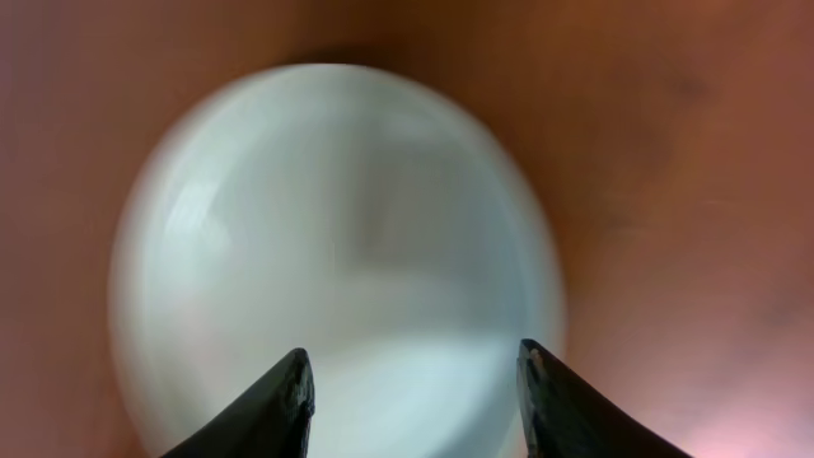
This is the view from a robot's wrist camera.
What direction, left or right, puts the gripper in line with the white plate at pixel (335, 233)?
Left
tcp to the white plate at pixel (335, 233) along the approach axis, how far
9.3 cm
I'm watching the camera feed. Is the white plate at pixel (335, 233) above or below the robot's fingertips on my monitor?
Above
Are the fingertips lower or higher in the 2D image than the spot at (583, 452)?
Higher
